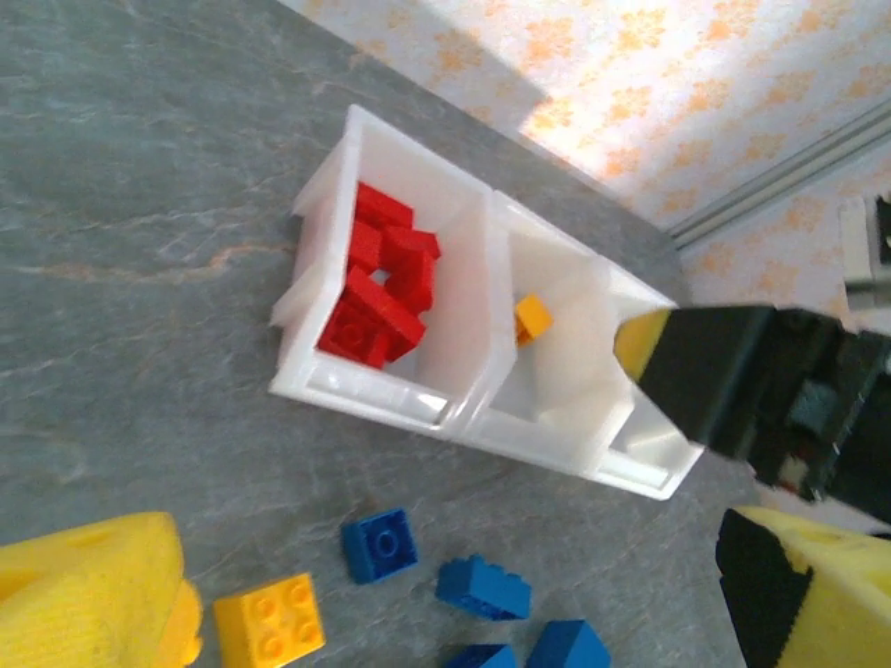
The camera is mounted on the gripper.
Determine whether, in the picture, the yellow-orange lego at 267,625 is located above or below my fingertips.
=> below
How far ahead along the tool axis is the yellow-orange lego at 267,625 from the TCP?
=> ~82 millimetres
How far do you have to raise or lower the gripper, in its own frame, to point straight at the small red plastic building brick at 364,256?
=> down: 37 millimetres
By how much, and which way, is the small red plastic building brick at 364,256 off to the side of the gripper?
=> left: 54 millimetres
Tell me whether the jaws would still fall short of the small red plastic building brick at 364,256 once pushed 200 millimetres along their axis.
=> yes
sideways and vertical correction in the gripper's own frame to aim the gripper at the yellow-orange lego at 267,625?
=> left: 74 millimetres / down: 137 millimetres
